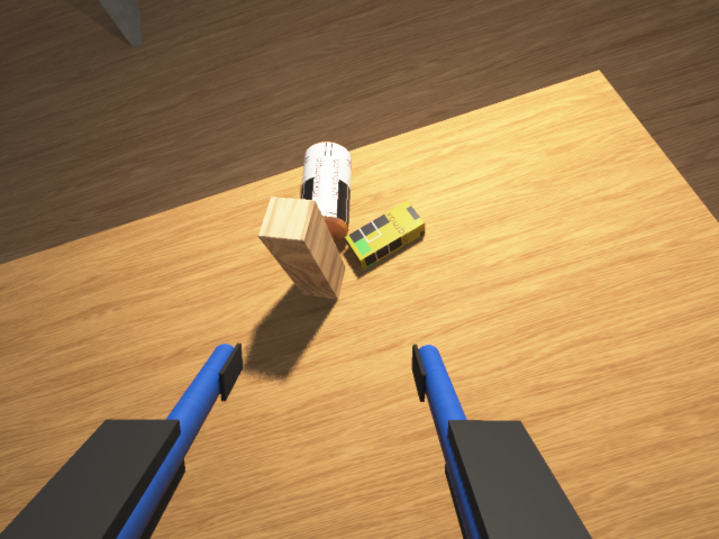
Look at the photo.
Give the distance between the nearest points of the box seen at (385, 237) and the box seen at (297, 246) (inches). 0.7
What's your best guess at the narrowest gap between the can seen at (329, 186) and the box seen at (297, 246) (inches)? 1.1
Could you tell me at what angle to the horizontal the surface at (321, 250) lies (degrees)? 90
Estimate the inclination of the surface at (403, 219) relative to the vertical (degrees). 90
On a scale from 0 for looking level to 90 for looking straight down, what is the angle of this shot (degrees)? 64
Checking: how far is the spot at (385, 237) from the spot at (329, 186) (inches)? 3.8
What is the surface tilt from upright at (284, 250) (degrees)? 0
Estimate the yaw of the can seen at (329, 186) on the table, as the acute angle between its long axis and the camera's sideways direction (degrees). 88
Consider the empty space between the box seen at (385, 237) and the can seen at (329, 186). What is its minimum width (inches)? 0.2
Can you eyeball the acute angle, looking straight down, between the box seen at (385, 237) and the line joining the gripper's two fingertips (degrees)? 30
